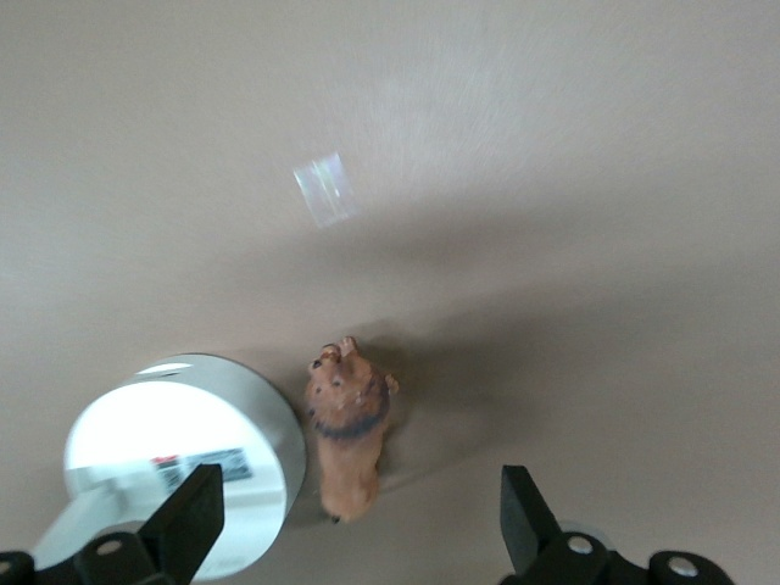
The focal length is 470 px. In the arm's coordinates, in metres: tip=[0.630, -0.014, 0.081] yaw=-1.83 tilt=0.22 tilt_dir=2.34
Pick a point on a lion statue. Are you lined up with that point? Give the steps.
Lion statue: pixel (350, 440)
Where the gripper would land: (376, 432)
Gap right in the image ~ -0.010 m
Gap up in the image ~ -0.002 m
Image right, in the arm's axes = (cos(yaw), sin(yaw)) = (cos(-1.83), sin(-1.83)) = (-0.256, -0.967)
Image up, in the arm's axes = (-sin(yaw), cos(yaw)) = (0.967, -0.256)
Move = gap right * image right + gap up * image up = -0.010 * (-0.256, -0.967) + (-0.002) * (0.967, -0.256) = (0.001, 0.010) m
Target = tip + move = (0.630, -0.014) + (0.001, 0.010) = (0.631, -0.004) m
Length of the move = sqrt(0.001**2 + 0.010**2) = 0.010 m
Lined up (within 0.02 m)? 0.010 < 0.02, so yes
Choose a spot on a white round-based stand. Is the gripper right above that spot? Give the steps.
White round-based stand: pixel (184, 457)
Where the gripper would land: (376, 432)
Gap right in the image ~ -0.106 m
Gap up in the image ~ -0.041 m
Image right, in the arm's axes = (cos(yaw), sin(yaw)) = (cos(-1.83), sin(-1.83)) = (-0.256, -0.967)
Image up, in the arm's axes = (-sin(yaw), cos(yaw)) = (0.967, -0.256)
Move = gap right * image right + gap up * image up = -0.106 * (-0.256, -0.967) + (-0.041) * (0.967, -0.256) = (-0.013, 0.113) m
Target = tip + move = (0.630, -0.014) + (-0.013, 0.113) = (0.617, 0.099) m
Length of the move = sqrt((-0.013)**2 + 0.113**2) = 0.114 m
Lined up (within 0.02 m)? 0.114 >= 0.02, so no
